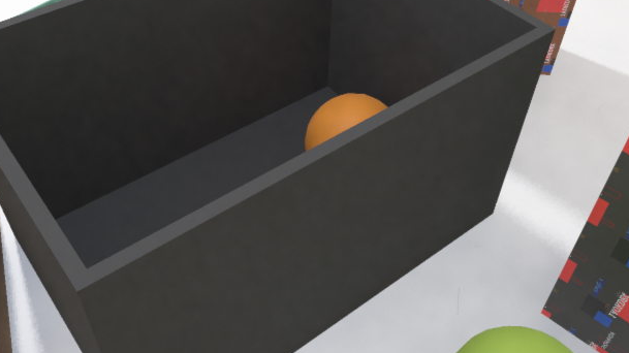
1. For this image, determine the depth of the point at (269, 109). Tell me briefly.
Approximately 577 millimetres.
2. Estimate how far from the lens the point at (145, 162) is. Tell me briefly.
The camera is 519 millimetres from the point at (145, 162).
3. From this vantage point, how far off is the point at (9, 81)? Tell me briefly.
401 millimetres.
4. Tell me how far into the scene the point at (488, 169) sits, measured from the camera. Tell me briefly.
Its depth is about 456 millimetres.
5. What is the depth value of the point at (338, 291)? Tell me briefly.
It's about 418 millimetres away.
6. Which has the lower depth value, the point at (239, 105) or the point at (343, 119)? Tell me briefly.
The point at (343, 119), by the look of it.
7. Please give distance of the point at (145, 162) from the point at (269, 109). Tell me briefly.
Looks like 120 millimetres.
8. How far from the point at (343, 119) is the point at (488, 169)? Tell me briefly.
Roughly 106 millimetres.
